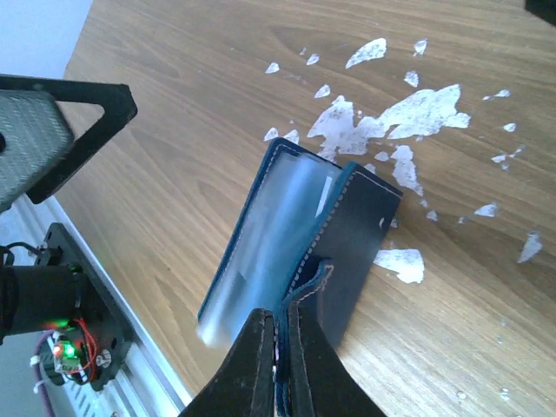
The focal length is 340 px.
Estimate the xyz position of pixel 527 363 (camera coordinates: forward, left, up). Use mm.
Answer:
(149, -110, -68)

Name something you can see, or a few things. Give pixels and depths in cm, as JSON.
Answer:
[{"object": "pale greyish credit card", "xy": [274, 229], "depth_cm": 14.3}]

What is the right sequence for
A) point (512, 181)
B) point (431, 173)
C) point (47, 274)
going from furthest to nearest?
point (47, 274) > point (431, 173) > point (512, 181)

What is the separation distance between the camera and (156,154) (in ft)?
1.044

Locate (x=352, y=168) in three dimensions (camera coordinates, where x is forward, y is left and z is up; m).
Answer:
(0.135, -0.029, 0.016)

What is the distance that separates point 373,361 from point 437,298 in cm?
4.9

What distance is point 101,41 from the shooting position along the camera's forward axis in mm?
413

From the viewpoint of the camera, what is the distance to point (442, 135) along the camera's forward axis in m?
0.181

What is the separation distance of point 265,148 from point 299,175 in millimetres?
109

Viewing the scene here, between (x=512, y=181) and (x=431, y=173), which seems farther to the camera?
(x=431, y=173)

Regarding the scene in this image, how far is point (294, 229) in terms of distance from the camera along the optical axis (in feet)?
0.455

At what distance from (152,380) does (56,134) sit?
252 mm

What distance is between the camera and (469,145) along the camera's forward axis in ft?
0.569

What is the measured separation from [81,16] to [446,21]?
0.479 metres

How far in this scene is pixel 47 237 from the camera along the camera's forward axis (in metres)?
0.399

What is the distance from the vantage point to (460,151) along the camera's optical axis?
175 mm

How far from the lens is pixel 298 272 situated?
0.130 meters

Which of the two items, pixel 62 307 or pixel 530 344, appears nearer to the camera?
pixel 530 344
